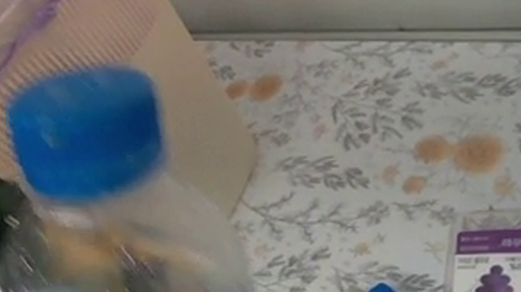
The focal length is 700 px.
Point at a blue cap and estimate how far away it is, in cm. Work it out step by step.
Location: (88, 139)
Edges: (15, 152), (156, 117)
Span in pixels = sqrt((156 - 15)**2 + (152 - 117)**2) = 145 px
Real span ~ 3.1 cm
Distance = focal length * real span / span in pixels = 700 * 3.1 / 145 = 15.0 cm
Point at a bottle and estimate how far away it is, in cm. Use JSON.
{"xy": [118, 264], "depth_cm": 15.0}
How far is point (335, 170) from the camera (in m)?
0.64
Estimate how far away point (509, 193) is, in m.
0.54
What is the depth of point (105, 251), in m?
0.15
